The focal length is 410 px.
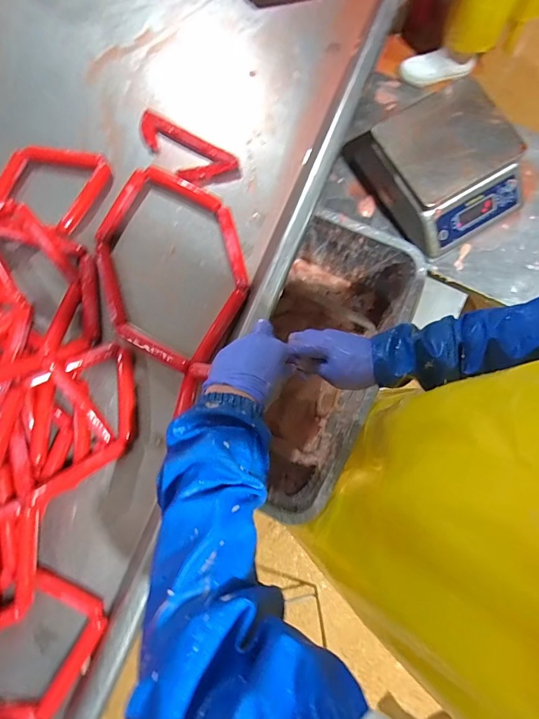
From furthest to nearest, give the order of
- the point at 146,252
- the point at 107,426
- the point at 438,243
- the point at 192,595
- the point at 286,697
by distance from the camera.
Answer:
the point at 438,243 > the point at 146,252 > the point at 107,426 > the point at 192,595 > the point at 286,697

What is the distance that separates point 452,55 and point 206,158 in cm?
139.8

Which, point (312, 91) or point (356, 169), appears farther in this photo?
point (356, 169)

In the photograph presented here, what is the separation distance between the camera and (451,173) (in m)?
0.729

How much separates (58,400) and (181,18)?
2.315 ft

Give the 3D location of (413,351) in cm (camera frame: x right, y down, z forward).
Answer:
(17.0, -1.0, 48.2)

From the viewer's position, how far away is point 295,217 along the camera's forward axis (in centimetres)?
65.9

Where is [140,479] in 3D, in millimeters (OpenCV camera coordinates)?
(-194, 180, 617)

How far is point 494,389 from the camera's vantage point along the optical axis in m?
0.317

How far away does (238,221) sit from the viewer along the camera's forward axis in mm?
668

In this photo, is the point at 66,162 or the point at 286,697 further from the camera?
the point at 66,162

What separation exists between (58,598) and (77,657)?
87 millimetres

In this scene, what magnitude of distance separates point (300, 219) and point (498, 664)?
59.4 centimetres

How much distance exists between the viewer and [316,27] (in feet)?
2.402

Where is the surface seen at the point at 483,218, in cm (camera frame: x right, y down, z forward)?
(41.1, -27.2, 79.0)

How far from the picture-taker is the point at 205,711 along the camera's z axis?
24.2 cm

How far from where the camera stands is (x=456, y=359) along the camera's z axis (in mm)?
457

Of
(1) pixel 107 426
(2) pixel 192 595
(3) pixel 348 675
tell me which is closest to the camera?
(3) pixel 348 675

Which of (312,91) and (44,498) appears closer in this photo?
(44,498)

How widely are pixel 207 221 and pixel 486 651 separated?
63.3cm

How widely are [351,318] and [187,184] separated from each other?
405mm

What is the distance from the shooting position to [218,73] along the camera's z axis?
0.742 m

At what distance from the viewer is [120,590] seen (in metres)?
0.580
